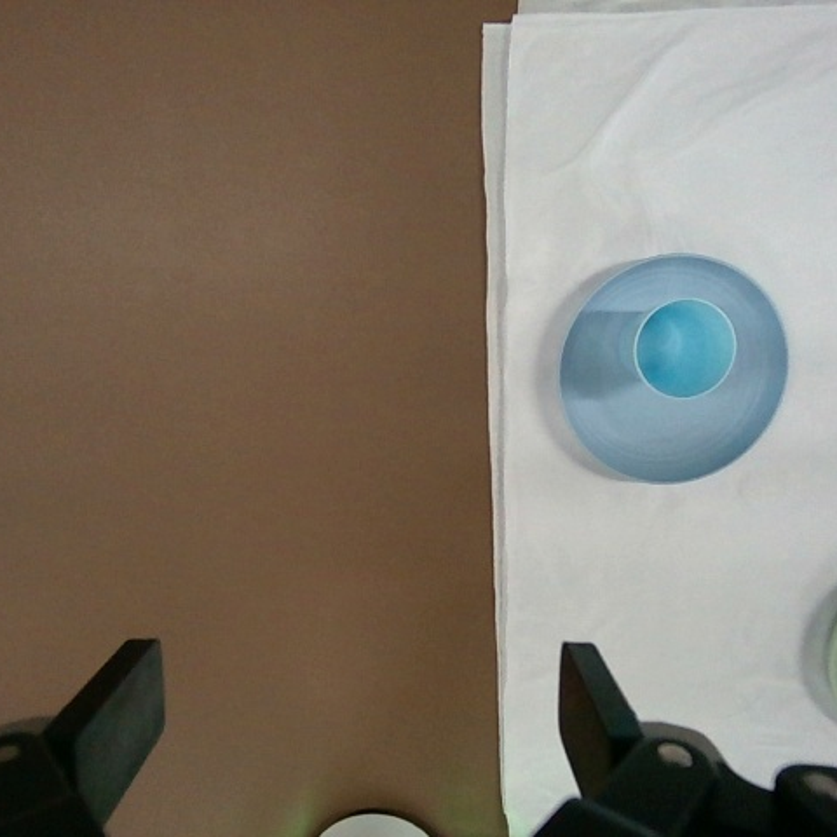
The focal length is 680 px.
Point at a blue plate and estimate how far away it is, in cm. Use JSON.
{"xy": [647, 435], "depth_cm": 60.6}
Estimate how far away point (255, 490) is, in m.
0.625
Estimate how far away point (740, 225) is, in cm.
57.8
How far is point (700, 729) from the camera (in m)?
0.663
